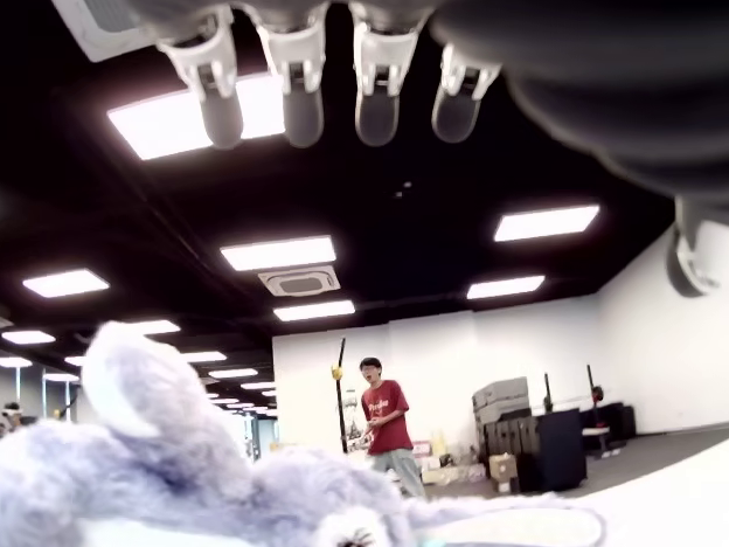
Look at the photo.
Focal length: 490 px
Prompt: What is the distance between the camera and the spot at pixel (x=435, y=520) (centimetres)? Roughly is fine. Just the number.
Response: 23

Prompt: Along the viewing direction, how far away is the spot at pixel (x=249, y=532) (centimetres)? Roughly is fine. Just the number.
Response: 16

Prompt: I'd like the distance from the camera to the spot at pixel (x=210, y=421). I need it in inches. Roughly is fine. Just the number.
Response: 7

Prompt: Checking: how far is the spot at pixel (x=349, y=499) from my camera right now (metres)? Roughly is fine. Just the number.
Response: 0.19

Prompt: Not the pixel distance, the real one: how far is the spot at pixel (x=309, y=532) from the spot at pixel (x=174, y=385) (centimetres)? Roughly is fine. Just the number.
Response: 8

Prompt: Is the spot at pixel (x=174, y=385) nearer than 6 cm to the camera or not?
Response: nope

